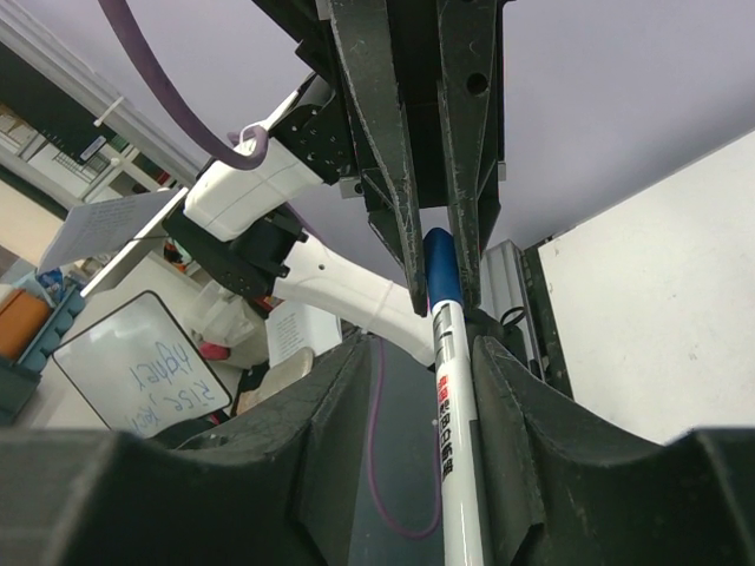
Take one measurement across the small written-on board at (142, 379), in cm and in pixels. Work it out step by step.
Physical size ≈ 29.0 cm
Opposite edges: (99, 319), (174, 424)
Apparent size = √((174 − 99)² + (424 − 319)²) = 129 px
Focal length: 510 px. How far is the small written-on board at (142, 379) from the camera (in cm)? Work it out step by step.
Depth = focal length × physical size ÷ apparent size = 510 × 29.0 ÷ 129 = 114.7 cm
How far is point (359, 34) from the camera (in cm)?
18.5
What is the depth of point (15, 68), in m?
0.70
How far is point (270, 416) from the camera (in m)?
0.08
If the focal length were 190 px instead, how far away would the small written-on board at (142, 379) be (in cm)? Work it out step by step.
Depth = focal length × physical size ÷ apparent size = 190 × 29.0 ÷ 129 = 42.7 cm
